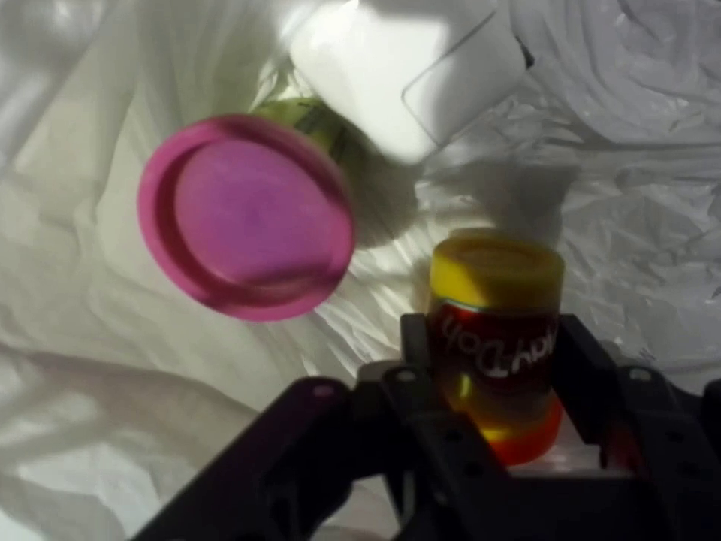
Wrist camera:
So how far away from us is the bag at (659, 248) in this picture?
A) 9.5 cm B) 16.1 cm C) 5.6 cm
B
So how far away from us is the yellow jar at (497, 275) in this picture?
A) 39.4 cm B) 23.2 cm C) 8.1 cm D) 13.7 cm
D
So how far away from us is the spot at pixel (566, 149) in this picture?
A) 30.1 cm B) 7.9 cm C) 4.1 cm D) 15.4 cm
D
So how far away from us is the spot at pixel (168, 364) in this picture?
A) 23.0 cm B) 14.8 cm C) 6.1 cm D) 9.5 cm
A
So how far away from us is the spot at pixel (68, 155) in this picture?
A) 29.4 cm B) 18.8 cm
B
So how far away from us is the spot at pixel (296, 154) in this picture?
A) 25.6 cm B) 11.8 cm C) 55.3 cm D) 119.6 cm
B
Need depth of the spot at pixel (229, 98) from the camera.
A) 10.8 cm B) 7.6 cm C) 15.4 cm D) 5.3 cm
C
